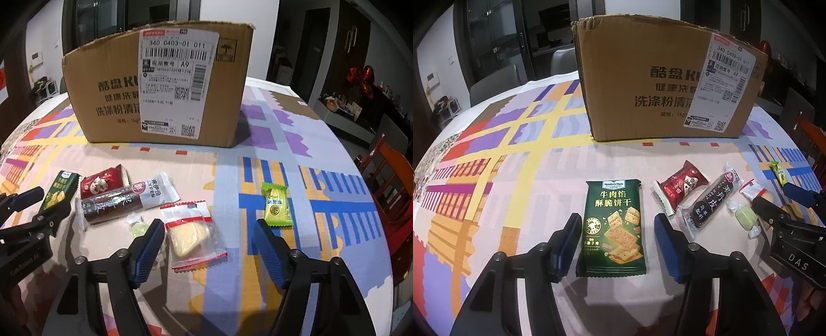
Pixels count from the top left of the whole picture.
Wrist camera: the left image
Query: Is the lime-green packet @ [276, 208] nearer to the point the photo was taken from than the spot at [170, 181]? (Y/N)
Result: Y
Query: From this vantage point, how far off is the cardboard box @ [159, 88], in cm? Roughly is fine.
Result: 14 centimetres
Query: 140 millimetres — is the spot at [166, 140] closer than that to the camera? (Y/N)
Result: N
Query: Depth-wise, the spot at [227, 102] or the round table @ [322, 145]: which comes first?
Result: The spot at [227, 102]
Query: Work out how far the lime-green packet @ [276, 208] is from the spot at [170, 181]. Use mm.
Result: 111 millimetres
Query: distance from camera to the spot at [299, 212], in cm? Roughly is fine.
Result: 15 centimetres
